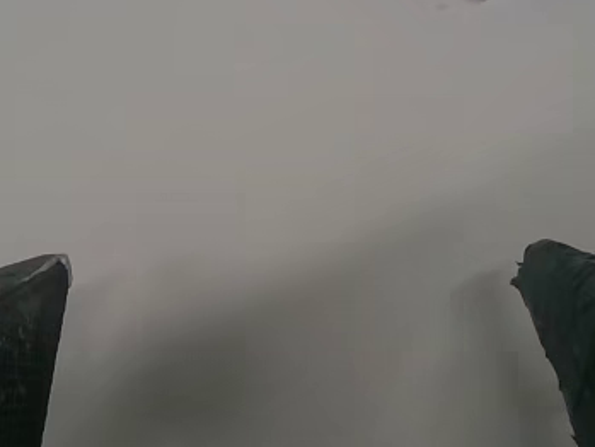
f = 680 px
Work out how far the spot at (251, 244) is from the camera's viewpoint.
The camera sees the spot at (251, 244) at a depth of 12.2 centimeters.
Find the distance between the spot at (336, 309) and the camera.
The camera is separated from the spot at (336, 309) by 11.6 centimeters.
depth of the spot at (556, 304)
Looking through the camera, the spot at (556, 304) is about 9.2 centimeters away.
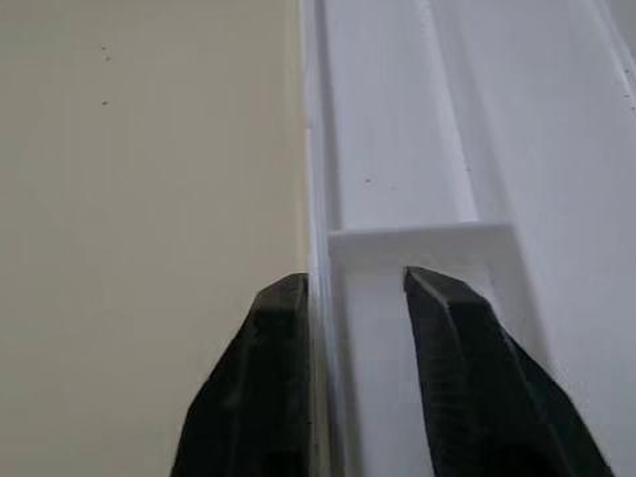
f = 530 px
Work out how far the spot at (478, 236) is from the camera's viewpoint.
The camera sees the spot at (478, 236) at a depth of 10.8 centimeters.
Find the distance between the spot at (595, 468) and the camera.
The camera is separated from the spot at (595, 468) by 6.0 centimeters.
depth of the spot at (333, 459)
Looking through the camera, the spot at (333, 459) is about 8.9 centimeters away.
